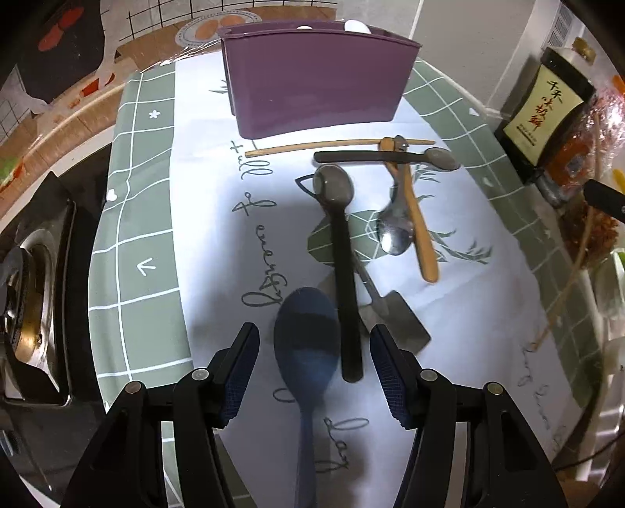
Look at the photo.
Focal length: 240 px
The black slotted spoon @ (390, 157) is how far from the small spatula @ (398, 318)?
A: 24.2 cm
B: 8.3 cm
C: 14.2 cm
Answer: C
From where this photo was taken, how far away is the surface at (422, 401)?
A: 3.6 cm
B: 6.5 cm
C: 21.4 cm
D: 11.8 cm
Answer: B
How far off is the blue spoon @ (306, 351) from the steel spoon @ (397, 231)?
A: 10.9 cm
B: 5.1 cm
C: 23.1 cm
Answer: A
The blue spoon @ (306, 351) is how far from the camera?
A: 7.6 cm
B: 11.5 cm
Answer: B
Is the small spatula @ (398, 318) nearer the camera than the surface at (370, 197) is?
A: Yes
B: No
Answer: A
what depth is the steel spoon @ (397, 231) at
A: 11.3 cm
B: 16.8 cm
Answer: B
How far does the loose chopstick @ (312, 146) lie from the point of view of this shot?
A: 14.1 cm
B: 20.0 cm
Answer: B
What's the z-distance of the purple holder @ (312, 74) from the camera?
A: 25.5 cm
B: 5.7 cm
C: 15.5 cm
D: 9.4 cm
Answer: C
